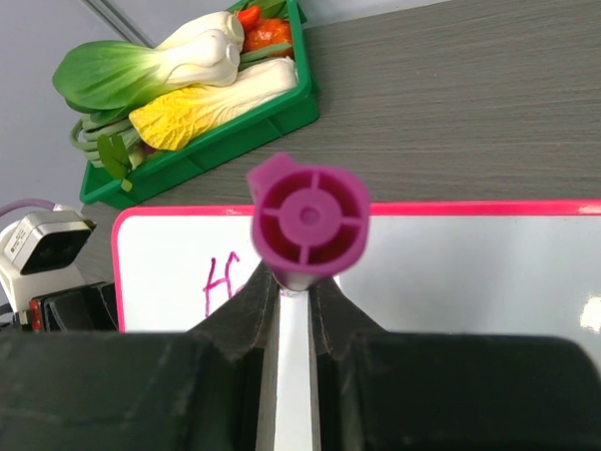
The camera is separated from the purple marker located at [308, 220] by 0.055 m.
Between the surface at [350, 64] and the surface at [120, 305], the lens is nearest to the surface at [120, 305].
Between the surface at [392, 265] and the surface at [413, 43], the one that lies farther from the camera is the surface at [413, 43].
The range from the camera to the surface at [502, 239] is 0.150 m.
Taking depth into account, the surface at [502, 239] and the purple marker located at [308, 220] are 0.122 m apart.
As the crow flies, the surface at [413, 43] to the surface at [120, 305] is 0.410 m.
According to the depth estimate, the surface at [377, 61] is 0.464 m from the camera.
